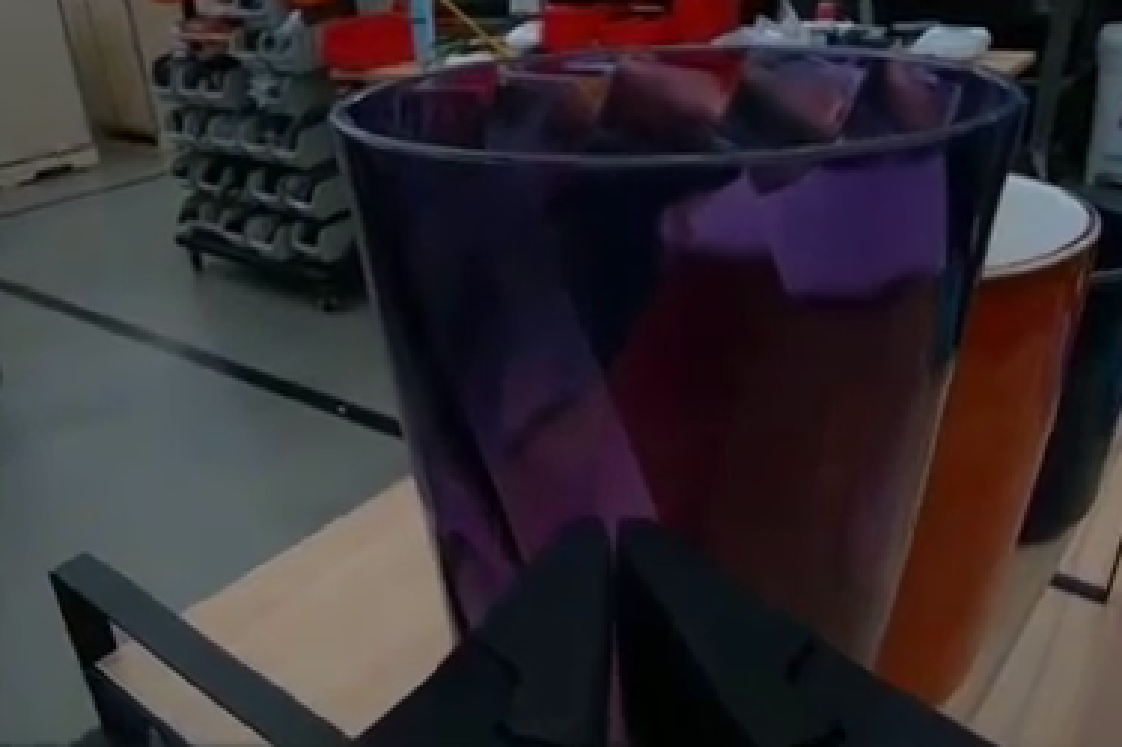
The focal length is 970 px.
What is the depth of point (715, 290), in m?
0.10
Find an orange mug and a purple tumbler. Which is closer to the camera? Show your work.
Orange mug: pixel (1004, 391), depth ≈ 19.1 cm
Purple tumbler: pixel (674, 227), depth ≈ 9.9 cm
Compare the depths: 9.9 < 19.1
Answer: purple tumbler
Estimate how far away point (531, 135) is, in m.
0.17
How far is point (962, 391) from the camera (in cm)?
18.7
